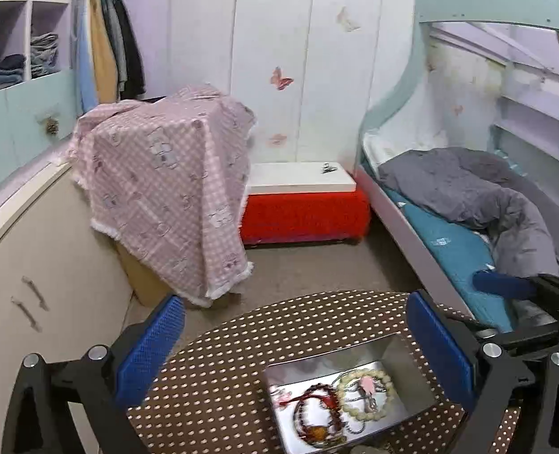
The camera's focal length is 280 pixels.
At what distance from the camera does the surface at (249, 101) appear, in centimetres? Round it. 136 centimetres
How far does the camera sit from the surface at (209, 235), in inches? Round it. 33 inches
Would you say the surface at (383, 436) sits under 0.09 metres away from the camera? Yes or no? no
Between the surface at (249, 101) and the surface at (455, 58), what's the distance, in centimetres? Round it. 134 centimetres
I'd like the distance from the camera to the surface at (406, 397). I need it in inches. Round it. 9 inches
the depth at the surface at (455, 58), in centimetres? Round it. 124 centimetres
